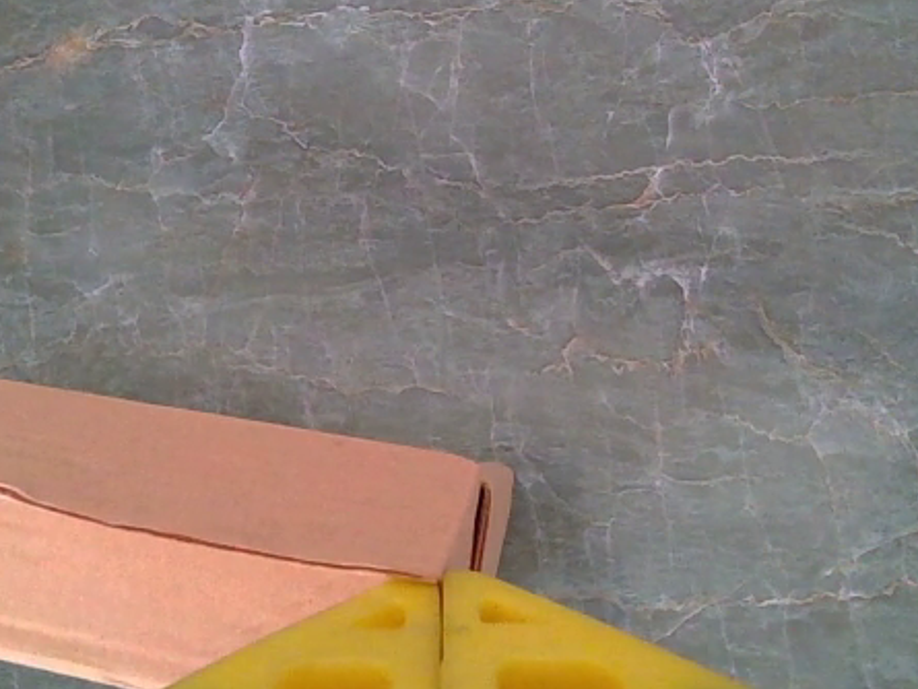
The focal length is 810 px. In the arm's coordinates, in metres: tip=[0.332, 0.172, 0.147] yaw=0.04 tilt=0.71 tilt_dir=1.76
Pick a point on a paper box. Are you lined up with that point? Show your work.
Paper box: pixel (100, 539)
Spot straight below the gripper: (502, 554)
Gap right in the image ≈ -0.055 m
Gap up in the image ≈ 0.006 m
Image right, in the arm's axes = (cos(yaw), sin(yaw)) = (cos(0.04), sin(0.04)) = (0.999, 0.040)
Image up, in the arm's axes = (-sin(yaw), cos(yaw)) = (-0.040, 0.999)
Move = gap right × image right + gap up × image up = -0.055 × (0.999, 0.040) + 0.006 × (-0.040, 0.999) = (-0.055, 0.004) m
New position = tip + move = (0.332, 0.172) + (-0.055, 0.004) = (0.277, 0.176) m
Length of the move = √((-0.055)² + 0.004²) = 0.055 m
Lined up (within 0.02 m)? 0.055 ≥ 0.02, so no
